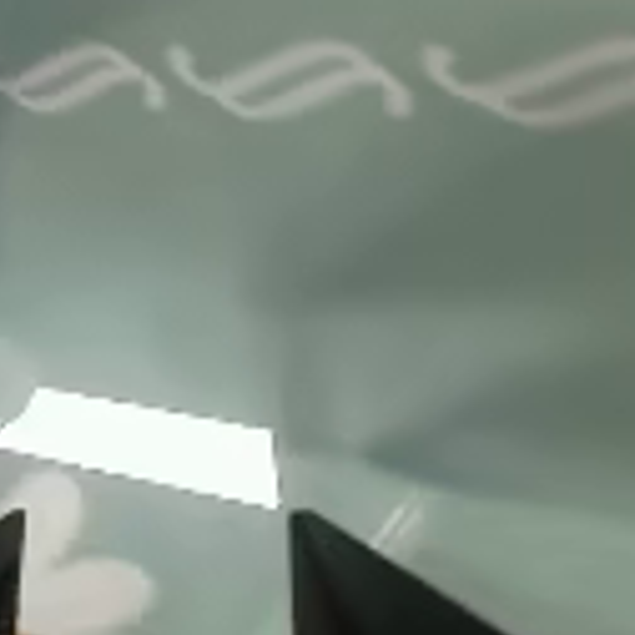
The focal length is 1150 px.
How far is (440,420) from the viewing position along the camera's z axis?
16.6 cm

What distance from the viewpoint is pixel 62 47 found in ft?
0.544

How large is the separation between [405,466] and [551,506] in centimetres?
2.1

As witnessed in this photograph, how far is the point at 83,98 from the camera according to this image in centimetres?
16.8

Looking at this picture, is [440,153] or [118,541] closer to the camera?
[440,153]

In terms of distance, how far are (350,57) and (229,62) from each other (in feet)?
0.058

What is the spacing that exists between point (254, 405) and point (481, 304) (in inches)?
1.69

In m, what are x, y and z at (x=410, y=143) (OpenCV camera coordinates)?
(0.012, -0.022, 0.149)

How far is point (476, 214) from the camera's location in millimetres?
149

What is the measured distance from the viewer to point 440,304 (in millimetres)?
158

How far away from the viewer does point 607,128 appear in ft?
0.452

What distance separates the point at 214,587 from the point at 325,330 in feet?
0.201

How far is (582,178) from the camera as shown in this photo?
0.141 m

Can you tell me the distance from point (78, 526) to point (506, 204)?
0.109 m

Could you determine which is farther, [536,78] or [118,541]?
[118,541]

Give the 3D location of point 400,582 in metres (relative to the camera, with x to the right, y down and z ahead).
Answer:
(0.011, 0.037, 0.164)

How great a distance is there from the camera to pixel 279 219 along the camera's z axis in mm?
163

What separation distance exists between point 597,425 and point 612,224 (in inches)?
1.11

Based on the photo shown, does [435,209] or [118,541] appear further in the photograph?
[118,541]

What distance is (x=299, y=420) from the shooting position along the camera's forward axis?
178mm

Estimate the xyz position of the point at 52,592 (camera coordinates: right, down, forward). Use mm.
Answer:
(-53, 55, 226)
